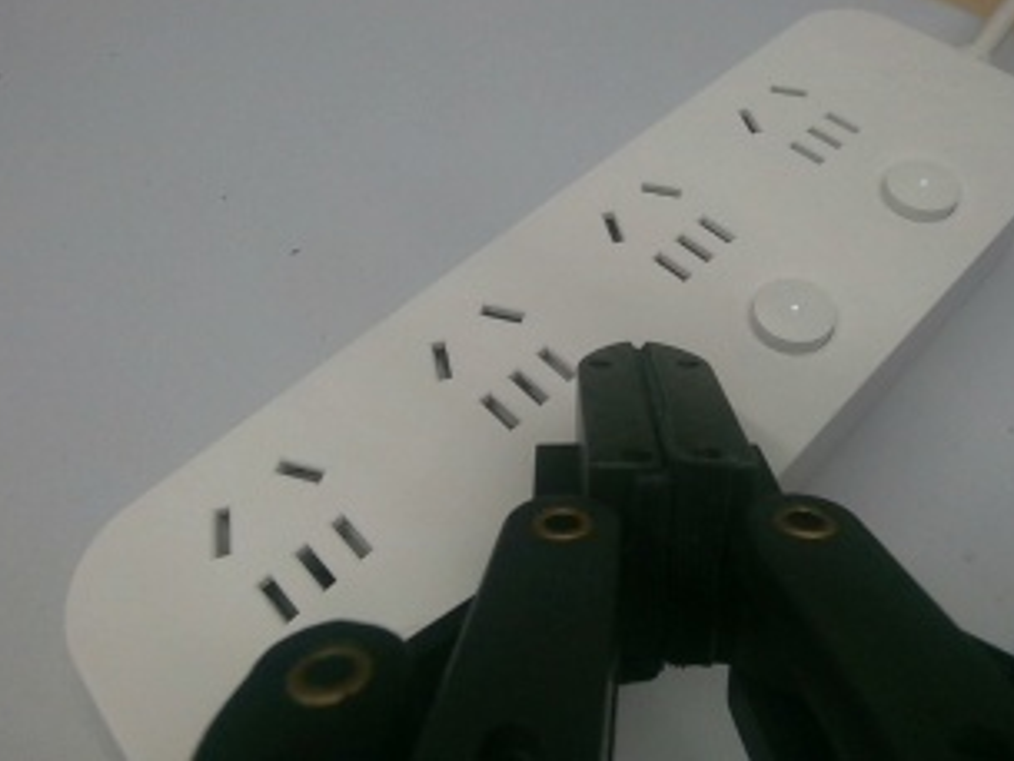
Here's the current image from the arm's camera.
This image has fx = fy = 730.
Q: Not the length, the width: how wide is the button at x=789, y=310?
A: 1.4 centimeters
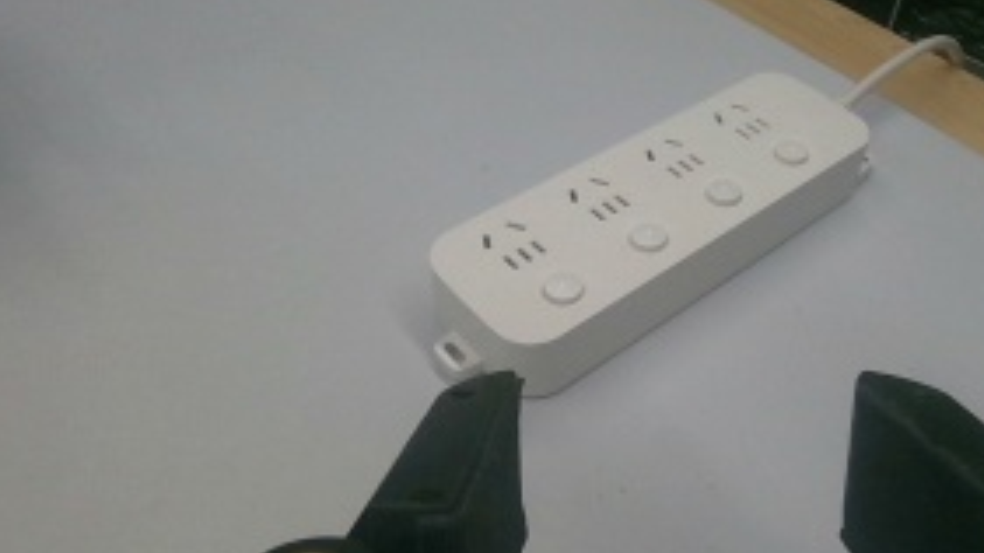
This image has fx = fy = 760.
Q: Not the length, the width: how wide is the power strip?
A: 7.3 centimeters
